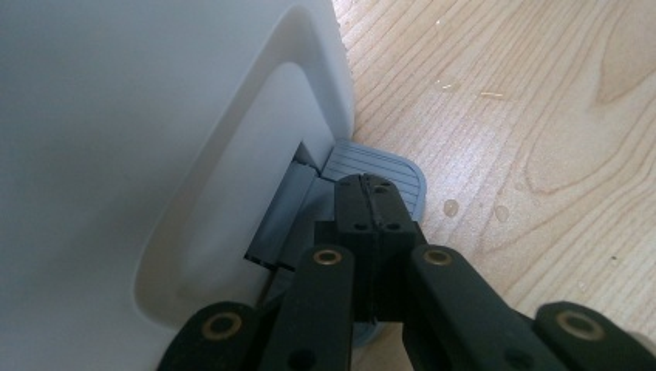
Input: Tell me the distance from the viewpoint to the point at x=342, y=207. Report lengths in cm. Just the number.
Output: 8.5
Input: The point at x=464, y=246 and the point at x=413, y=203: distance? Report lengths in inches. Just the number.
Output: 0.9
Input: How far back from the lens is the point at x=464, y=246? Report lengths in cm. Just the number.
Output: 11.2
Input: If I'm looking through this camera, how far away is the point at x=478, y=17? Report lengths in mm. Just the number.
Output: 149
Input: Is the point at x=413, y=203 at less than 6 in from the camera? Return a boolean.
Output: true
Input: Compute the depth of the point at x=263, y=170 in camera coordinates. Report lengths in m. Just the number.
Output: 0.090
